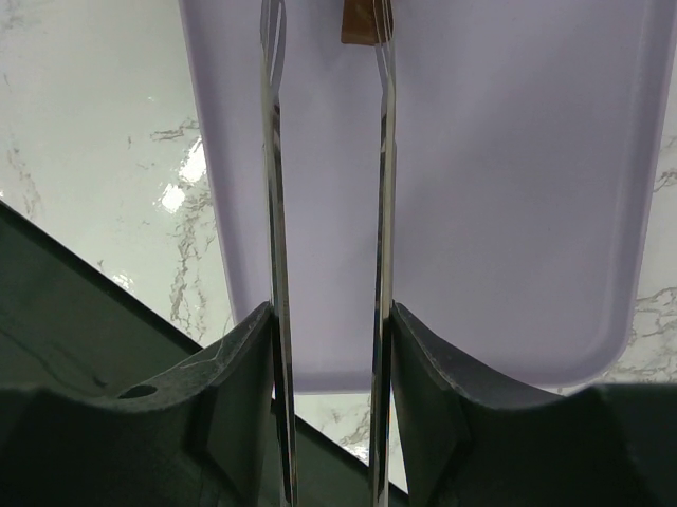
1. distance camera the point at column 581, row 52
(Unit: cm) A rough figure will do. Digits only.
19
2. Guess how far the dark chocolate at column 360, row 21 is from the lens. (Unit: cm) A rough figure will do. Digits only.
18
3. How far into the scene is the point at column 43, row 448, counting from the camera in cm? A rough figure will do. Digits only.
4
4. Can you measure the dark chocolate at column 360, row 21 to the lilac mat at column 508, row 190 in cm? A rough figure will do. Digits only.
11
5. Which sits in front relative to the camera, the point at column 483, row 341 or the point at column 624, row 121?
point at column 624, row 121
6. Which is nearer in depth, the point at column 430, row 111 or the point at column 488, row 355?
point at column 430, row 111
